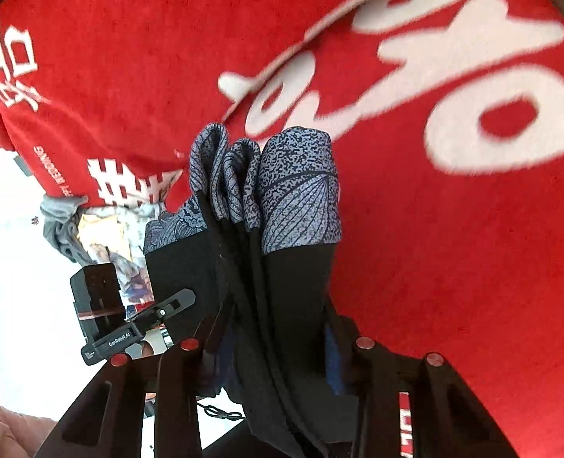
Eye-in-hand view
(1) Tell me the distance from the viewpoint to the pants at pixel (293, 268). (in inches) Roughly is fine.
Solution: 4
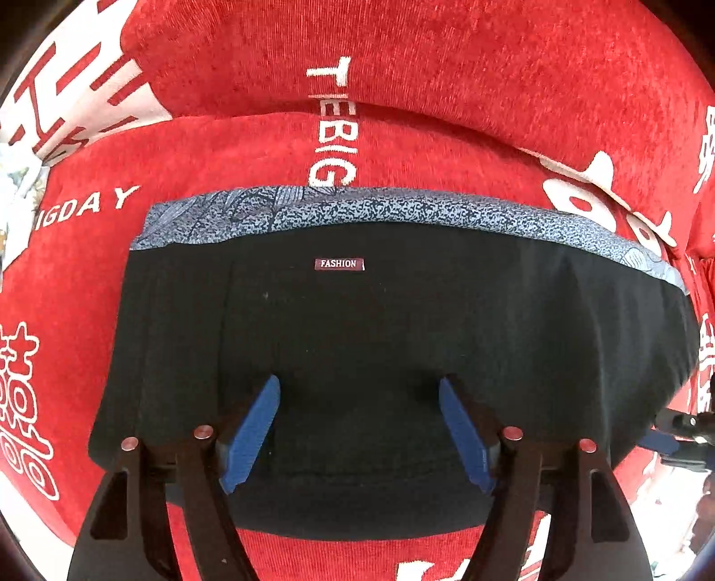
(2) Tell me the distance from the viewpoint to the small maroon label at pixel (338, 264). (in inches) Roughly is fine.
Solution: 6
